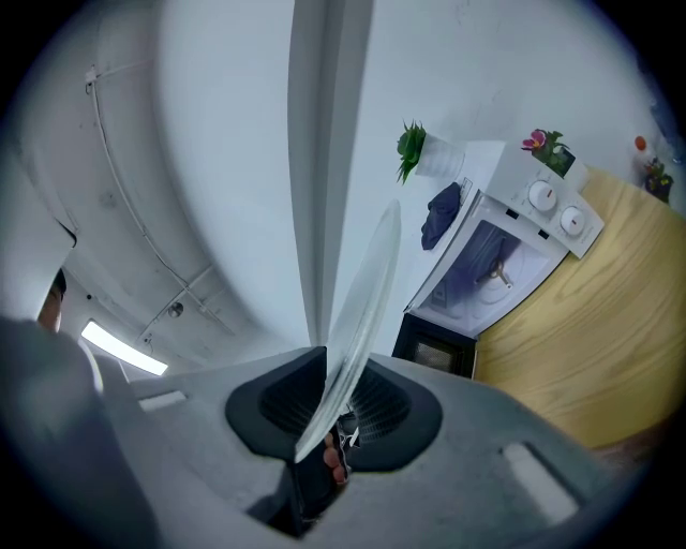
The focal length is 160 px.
3D dist point x=211, y=218 to point x=259, y=271 (centimeters) ... 54.7
3D dist point x=414, y=209 to point x=449, y=166 (centimeters) ... 25.3
3D dist point x=227, y=226 to point x=340, y=192 (centimeters) ... 81.0
nearer the camera, point x=449, y=166 or point x=211, y=218 ... point x=449, y=166
camera range to point x=414, y=209 (centimeters) ... 53.5
